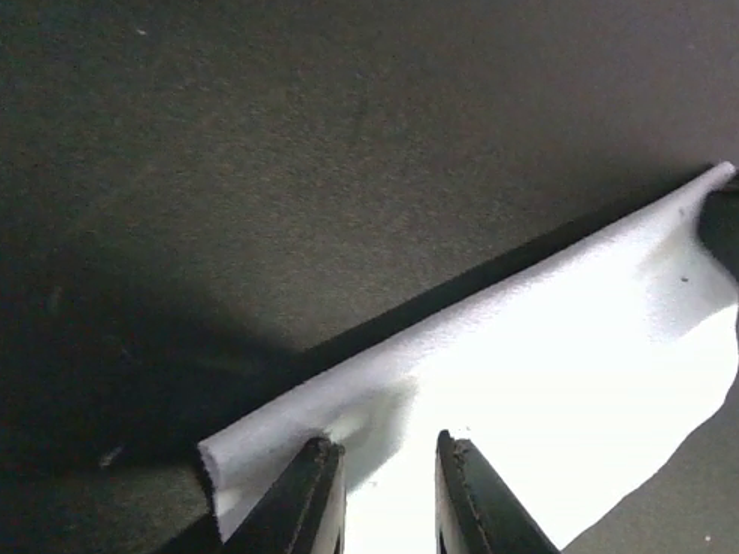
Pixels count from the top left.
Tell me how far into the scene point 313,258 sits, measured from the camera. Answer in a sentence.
The camera is separated from point 313,258 by 3.7 inches.

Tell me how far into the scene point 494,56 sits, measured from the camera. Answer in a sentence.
The camera is separated from point 494,56 by 4.2 inches.

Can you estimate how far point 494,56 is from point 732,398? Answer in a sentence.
Going straight from point 732,398 to point 494,56 covers 5.2 inches.

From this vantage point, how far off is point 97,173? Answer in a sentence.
From the lens, point 97,173 is about 3.0 inches away.

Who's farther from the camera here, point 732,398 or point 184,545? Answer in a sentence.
Out of point 732,398 and point 184,545, the one further from the camera is point 732,398.

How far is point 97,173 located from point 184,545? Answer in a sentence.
Measured point to point, point 97,173 and point 184,545 are 2.2 inches apart.

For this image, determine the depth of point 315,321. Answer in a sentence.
From where the picture was taken, point 315,321 is about 3.7 inches away.

